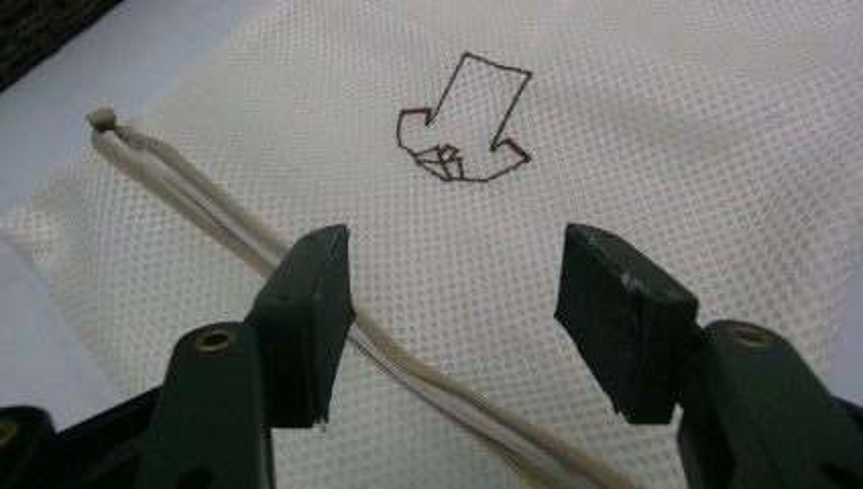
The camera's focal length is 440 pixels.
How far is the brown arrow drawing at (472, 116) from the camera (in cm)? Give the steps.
True size ≈ 5.0 cm
Edge pixels: (400, 115), (512, 118)
Apparent size = √((512 − 400)² + (118 − 115)²) = 112 px
Depth = focal length × true size / apparent size = 440 × 5.0 / 112 = 19.6 cm
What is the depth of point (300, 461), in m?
0.140
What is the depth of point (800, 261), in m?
0.142
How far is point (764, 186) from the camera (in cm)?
15.7
